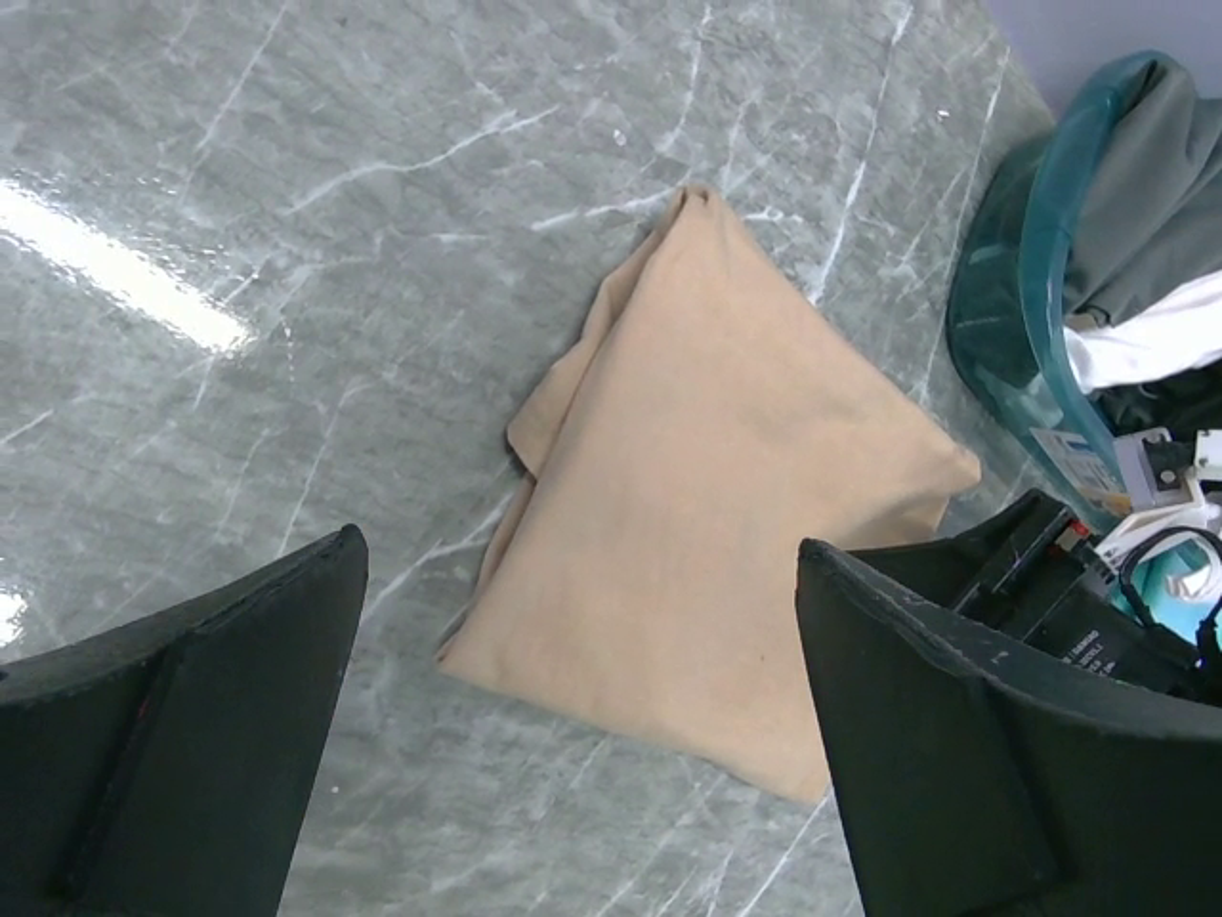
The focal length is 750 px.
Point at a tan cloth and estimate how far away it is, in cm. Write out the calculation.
Pixel: (711, 428)
Edges: (608, 728), (813, 309)
Size in the image = √((813 - 608)² + (728 - 309)²) = 466 px
True size ≈ 22.5 cm
Distance = focal length × true size / size in the image = 750 × 22.5 / 466 = 36.2 cm
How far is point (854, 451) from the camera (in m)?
0.396
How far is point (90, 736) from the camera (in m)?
0.072
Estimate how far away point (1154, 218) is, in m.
0.409
